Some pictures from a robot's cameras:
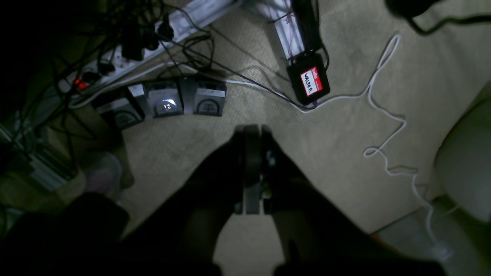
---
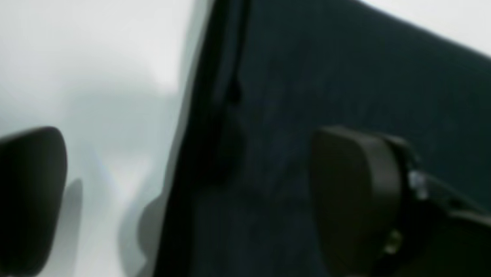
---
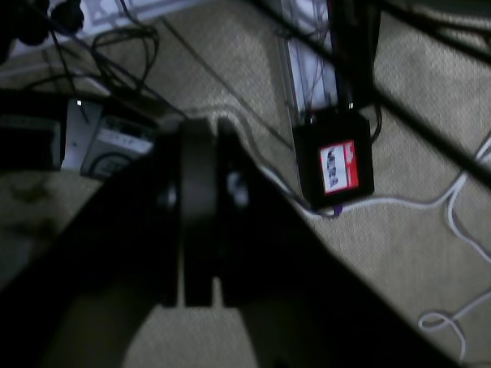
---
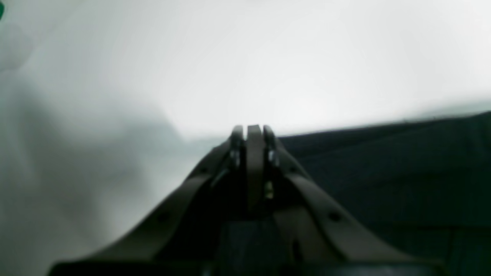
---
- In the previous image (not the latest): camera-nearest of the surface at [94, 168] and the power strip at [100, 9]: power strip at [100, 9]
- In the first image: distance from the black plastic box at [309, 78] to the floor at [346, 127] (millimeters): 351
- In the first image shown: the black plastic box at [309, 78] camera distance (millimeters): 619
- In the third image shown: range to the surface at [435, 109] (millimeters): 774
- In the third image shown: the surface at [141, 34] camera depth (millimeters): 581
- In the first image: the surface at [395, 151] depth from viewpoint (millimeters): 988
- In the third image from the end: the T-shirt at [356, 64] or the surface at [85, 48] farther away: T-shirt at [356, 64]
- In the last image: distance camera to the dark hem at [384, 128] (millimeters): 217
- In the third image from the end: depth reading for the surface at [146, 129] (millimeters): 161
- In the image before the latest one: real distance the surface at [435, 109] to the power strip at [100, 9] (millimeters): 568
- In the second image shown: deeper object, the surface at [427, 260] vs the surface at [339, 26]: surface at [339, 26]
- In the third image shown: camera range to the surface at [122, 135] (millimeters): 605
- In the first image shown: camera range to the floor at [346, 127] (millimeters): 860
